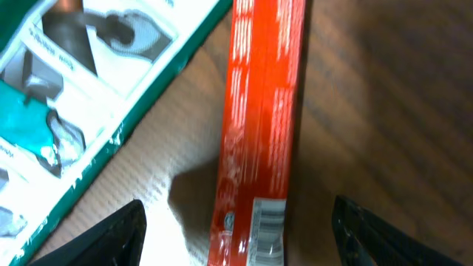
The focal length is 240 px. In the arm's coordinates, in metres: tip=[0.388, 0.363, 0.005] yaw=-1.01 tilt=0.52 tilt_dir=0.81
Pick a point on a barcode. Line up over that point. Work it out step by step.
Barcode: pixel (264, 246)
Spot straight below the gripper: (234, 218)
Gap right in the image ≈ 0.012 m
Gap up in the image ≈ -0.010 m
Image right, in the arm's axes = (cos(yaw), sin(yaw)) = (cos(-1.01), sin(-1.01)) = (0.532, -0.847)
Image up, in the arm's axes = (-sin(yaw), cos(yaw)) = (0.847, 0.532)
Move = gap right × image right + gap up × image up = 0.012 × (0.532, -0.847) + (-0.010) × (0.847, 0.532) = (-0.002, -0.015) m
New position = tip + move = (0.388, 0.363) + (-0.002, -0.015) = (0.386, 0.348) m
Distance to move = √((-0.002)² + (-0.015)²) = 0.015 m
Already lined up (within 0.02 m)? 0.015 < 0.02, so yes
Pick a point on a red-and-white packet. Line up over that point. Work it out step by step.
Red-and-white packet: pixel (247, 229)
Spot straight below the gripper: (234, 218)
Gap right in the image ≈ 0.006 m
Gap up in the image ≈ -0.004 m
Image right, in the arm's axes = (cos(yaw), sin(yaw)) = (cos(-1.01), sin(-1.01)) = (0.532, -0.847)
Image up, in the arm's axes = (-sin(yaw), cos(yaw)) = (0.847, 0.532)
Move = gap right × image right + gap up × image up = 0.006 × (0.532, -0.847) + (-0.004) × (0.847, 0.532) = (0.000, -0.007) m
New position = tip + move = (0.388, 0.363) + (0.000, -0.007) = (0.388, 0.356) m
Distance to move = √(0.000² + (-0.007)²) = 0.007 m
Already lined up (within 0.02 m)? 0.007 < 0.02, so yes
